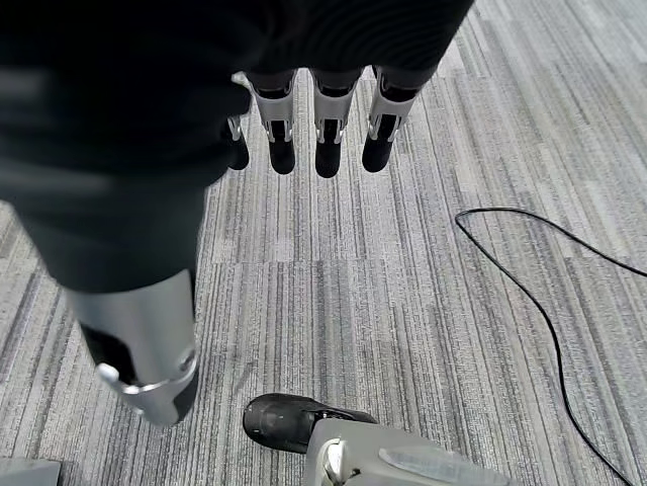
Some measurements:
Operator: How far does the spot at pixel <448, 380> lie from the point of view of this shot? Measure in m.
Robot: 0.464 m
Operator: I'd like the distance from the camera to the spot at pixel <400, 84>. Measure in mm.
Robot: 116 mm
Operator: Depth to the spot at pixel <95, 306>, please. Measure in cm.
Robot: 6.0 cm
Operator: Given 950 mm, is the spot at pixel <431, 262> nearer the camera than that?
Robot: Yes
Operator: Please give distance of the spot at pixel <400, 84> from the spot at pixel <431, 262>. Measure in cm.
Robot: 46.7 cm
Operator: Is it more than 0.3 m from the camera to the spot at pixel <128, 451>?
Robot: Yes
